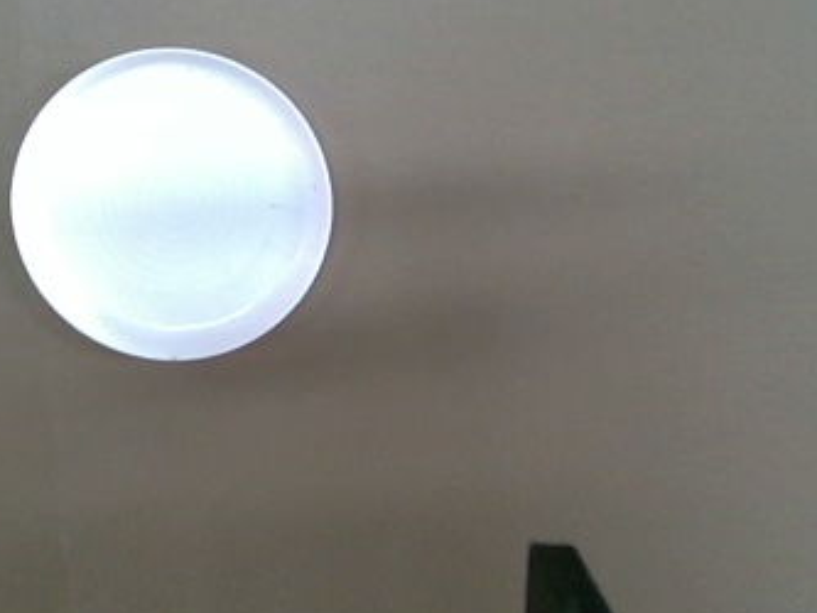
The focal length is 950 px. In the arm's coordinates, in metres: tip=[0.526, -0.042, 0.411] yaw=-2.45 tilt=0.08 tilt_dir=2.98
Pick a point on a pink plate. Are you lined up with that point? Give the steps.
Pink plate: pixel (172, 204)
Spot straight below the gripper: (258, 199)
Error right in the picture: about -0.051 m
Error up in the picture: about -0.002 m
Picture right, in the arm's axes = (cos(yaw), sin(yaw)) = (cos(-2.45), sin(-2.45)) = (-0.770, -0.638)
Picture up, in the arm's axes = (-sin(yaw), cos(yaw)) = (0.638, -0.770)
Move = error right * picture right + error up * picture up = -0.051 * (-0.770, -0.638) + (-0.002) * (0.638, -0.770) = (0.038, 0.034) m
Goal = tip + move = (0.526, -0.042) + (0.038, 0.034) = (0.564, -0.008) m
Length of the move = sqrt(0.038^2 + 0.034^2) = 0.051 m
Lined up (within 0.02 m)? 0.051 >= 0.02, so no
